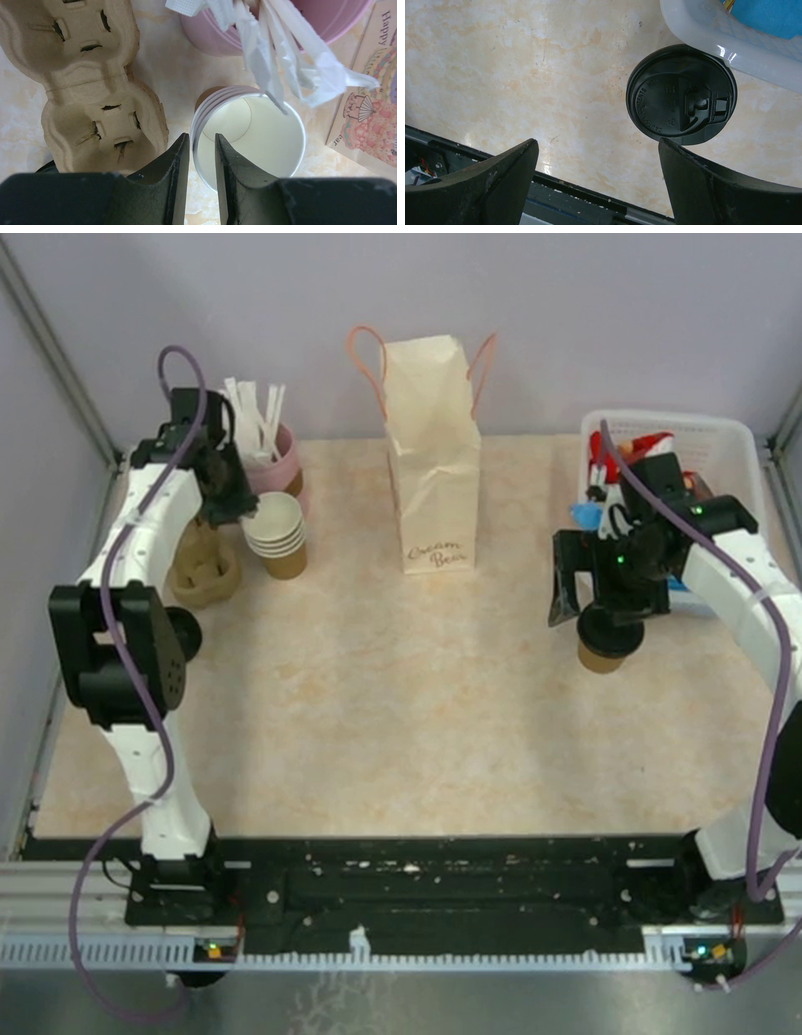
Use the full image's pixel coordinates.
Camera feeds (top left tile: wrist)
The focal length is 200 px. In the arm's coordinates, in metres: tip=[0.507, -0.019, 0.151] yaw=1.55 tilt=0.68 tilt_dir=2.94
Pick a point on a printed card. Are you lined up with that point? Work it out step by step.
Printed card: at (370, 103)
Where the gripper would land if lowered straight down: (188, 108)
Error right in the picture: about 0.223 m
Error up in the picture: about 0.012 m
Picture right, in the arm's axes = (cos(yaw), sin(yaw)) = (cos(1.55), sin(1.55)) = (0.021, 1.000)
Picture up, in the arm's axes = (-sin(yaw), cos(yaw)) = (-1.000, 0.021)
Move = error right * picture right + error up * picture up = 0.223 * (0.021, 1.000) + 0.012 * (-1.000, 0.021) = (-0.007, 0.223) m
Target = tip + move = (0.507, -0.019) + (-0.007, 0.223) = (0.500, 0.204) m
Length of the move = sqrt((-0.007)^2 + 0.223^2) = 0.223 m
Lined up (within 0.02 m)? 0.223 >= 0.02, so no
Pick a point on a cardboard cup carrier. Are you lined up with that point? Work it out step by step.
Cardboard cup carrier: at (89, 79)
Where the gripper would land if lowered straight down: (188, 108)
Error right in the picture: about -0.093 m
Error up in the picture: about 0.041 m
Picture right, in the arm's axes = (cos(yaw), sin(yaw)) = (cos(1.55), sin(1.55)) = (0.021, 1.000)
Picture up, in the arm's axes = (-sin(yaw), cos(yaw)) = (-1.000, 0.021)
Move = error right * picture right + error up * picture up = -0.093 * (0.021, 1.000) + 0.041 * (-1.000, 0.021) = (-0.043, -0.092) m
Target = tip + move = (0.507, -0.019) + (-0.043, -0.092) = (0.464, -0.111) m
Length of the move = sqrt((-0.043)^2 + (-0.092)^2) = 0.102 m
Lined up (within 0.02 m)? 0.102 >= 0.02, so no
